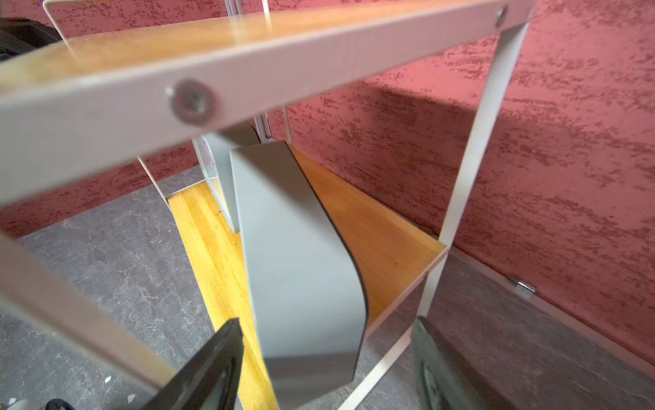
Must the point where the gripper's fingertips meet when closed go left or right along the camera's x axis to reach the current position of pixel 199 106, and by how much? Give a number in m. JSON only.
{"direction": "left", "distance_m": 0.024}

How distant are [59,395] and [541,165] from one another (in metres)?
0.668

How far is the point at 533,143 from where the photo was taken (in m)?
0.281

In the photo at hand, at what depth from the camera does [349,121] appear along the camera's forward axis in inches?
20.06

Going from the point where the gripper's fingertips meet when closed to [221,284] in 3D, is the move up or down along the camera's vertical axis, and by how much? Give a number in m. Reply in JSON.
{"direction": "down", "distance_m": 0.020}

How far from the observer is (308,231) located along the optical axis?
10.3 centimetres

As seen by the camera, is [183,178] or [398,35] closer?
[398,35]

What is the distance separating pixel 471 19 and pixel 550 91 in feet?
0.844

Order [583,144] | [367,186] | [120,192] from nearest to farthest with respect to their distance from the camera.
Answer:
[583,144], [367,186], [120,192]

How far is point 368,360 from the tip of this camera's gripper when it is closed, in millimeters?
253

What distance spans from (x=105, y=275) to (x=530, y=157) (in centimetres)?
70.8

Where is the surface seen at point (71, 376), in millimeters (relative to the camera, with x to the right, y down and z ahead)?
(-340, 221, 310)

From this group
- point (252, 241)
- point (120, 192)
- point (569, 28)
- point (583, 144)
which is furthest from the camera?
point (120, 192)

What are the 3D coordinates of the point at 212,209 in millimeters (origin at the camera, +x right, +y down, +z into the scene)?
(-139, 11, 288)

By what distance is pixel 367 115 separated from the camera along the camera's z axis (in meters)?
0.462

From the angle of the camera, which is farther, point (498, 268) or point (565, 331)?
point (498, 268)

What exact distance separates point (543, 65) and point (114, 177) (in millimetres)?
911

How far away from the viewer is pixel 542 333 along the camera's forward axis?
302mm

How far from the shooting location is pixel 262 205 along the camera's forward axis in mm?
119

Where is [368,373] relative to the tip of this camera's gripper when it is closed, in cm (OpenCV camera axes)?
(5.5, 15.0, 19.1)

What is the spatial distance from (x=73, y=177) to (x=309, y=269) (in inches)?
2.78

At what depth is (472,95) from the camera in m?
0.308

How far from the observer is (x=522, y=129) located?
0.284 meters

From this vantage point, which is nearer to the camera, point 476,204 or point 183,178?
point 476,204

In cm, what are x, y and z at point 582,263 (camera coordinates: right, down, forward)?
(33.6, 7.7, 29.7)

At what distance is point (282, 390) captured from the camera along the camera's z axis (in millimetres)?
96

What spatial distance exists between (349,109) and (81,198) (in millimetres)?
734
